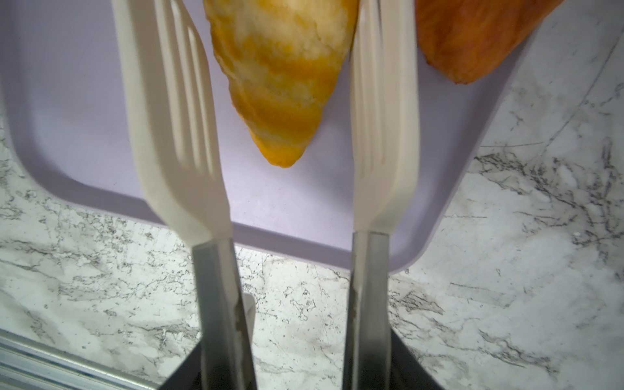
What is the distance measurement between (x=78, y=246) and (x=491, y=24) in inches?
11.27

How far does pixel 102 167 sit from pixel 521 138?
273 millimetres

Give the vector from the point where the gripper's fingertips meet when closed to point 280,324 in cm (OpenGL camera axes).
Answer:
(-1.8, -6.3, -9.8)

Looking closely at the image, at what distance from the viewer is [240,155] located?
141 mm

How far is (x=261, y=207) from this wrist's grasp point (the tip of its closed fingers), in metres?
0.07

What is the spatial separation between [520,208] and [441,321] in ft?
0.35

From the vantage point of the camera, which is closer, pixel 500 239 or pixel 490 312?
pixel 500 239

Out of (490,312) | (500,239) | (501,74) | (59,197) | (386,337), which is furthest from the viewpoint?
(490,312)

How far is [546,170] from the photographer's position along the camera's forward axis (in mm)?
144

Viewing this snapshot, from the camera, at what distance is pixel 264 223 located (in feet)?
0.52

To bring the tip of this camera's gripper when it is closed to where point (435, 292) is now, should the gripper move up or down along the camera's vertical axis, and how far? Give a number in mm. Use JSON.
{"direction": "down", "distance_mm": 30}

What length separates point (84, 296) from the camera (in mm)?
187

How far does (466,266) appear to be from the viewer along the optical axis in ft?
0.56

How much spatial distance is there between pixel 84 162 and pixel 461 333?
32.1cm

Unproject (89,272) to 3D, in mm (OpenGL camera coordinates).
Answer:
(-175, -66, -179)

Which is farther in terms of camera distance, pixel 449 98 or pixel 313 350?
pixel 313 350

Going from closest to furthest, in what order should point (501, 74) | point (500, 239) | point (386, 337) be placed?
point (386, 337), point (501, 74), point (500, 239)

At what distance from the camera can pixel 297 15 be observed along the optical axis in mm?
73

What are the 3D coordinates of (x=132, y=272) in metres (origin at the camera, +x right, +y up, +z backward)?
(-0.139, -0.065, -0.178)

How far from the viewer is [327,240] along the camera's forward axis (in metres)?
0.16

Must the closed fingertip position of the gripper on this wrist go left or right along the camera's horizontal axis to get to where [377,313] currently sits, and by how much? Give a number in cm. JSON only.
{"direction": "right", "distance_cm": 2.2}

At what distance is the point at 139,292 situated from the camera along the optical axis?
185mm

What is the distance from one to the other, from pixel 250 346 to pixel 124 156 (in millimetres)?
144

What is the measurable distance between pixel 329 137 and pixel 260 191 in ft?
0.19

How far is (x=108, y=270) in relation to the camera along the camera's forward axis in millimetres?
178

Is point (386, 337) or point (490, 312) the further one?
point (490, 312)

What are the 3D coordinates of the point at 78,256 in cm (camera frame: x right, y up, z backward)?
(-17.9, -5.2, -17.4)
